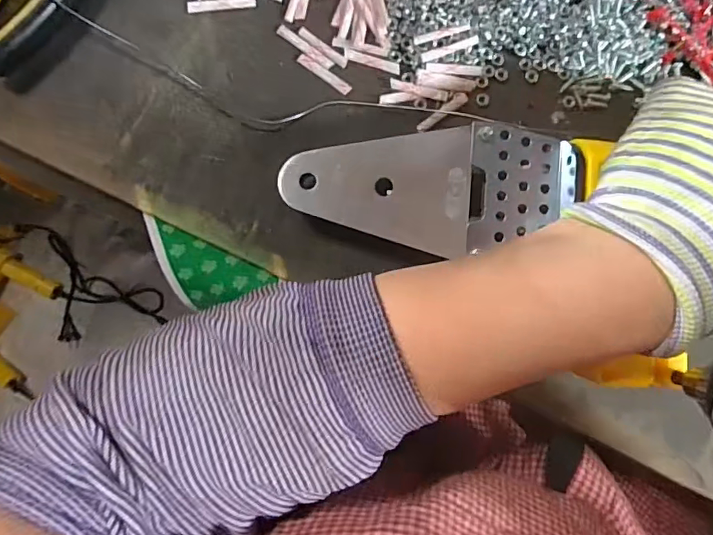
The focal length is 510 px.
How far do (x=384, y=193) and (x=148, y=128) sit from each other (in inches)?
5.24

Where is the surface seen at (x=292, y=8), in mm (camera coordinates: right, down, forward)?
(-35, -143, 279)

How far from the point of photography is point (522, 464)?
0.330 m

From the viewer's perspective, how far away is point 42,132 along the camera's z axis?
283mm

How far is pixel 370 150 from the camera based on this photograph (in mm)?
249

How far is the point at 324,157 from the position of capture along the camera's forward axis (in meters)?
0.251

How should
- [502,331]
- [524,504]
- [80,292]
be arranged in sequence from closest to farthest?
1. [502,331]
2. [524,504]
3. [80,292]

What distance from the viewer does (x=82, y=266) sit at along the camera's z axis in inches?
42.19

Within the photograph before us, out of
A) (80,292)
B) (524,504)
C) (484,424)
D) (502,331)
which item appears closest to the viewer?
(502,331)

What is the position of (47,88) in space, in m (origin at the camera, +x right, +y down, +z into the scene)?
(-0.159, -0.095, 0.282)

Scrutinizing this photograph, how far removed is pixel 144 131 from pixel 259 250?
88 mm

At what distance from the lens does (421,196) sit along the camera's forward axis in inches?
9.79

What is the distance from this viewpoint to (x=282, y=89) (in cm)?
28.2

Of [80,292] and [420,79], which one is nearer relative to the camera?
[420,79]

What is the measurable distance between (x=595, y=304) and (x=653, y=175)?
60 mm

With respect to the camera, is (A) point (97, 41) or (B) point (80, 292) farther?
(B) point (80, 292)

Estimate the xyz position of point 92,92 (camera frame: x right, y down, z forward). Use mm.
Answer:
(-138, -94, 283)

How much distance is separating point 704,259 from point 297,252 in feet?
0.612

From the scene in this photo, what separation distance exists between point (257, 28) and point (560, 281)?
0.697ft

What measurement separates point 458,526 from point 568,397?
0.298 feet

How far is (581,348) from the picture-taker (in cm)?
17.8

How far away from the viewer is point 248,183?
27.8 centimetres
